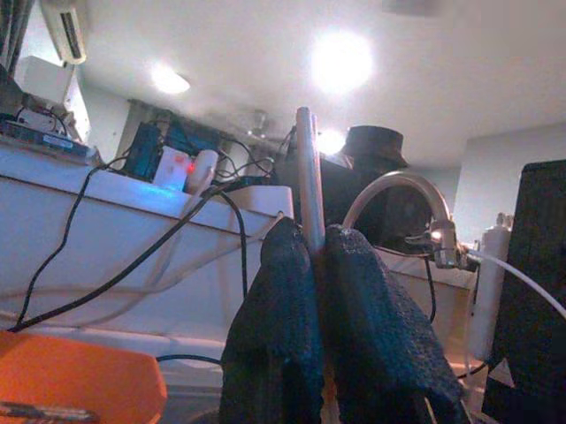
Tell me the distance from the viewpoint to the point at (54, 331). 42.1 cm.
Tell me the distance from the viewpoint to the point at (202, 257). 51.1 cm.
Tell me the distance from the viewpoint to the point at (393, 295). 6.7 cm.
Tell me the distance from the viewpoint to the point at (32, 252). 40.9 cm.
Tell me the distance from the viewpoint to the point at (347, 245). 8.2 cm.
Tell me the distance from the viewpoint to the point at (54, 329). 42.3 cm.
Say the depth of the point at (261, 170). 54.5 cm.
How far does the point at (393, 295) sit from the point at (32, 252)? 46.8 cm.
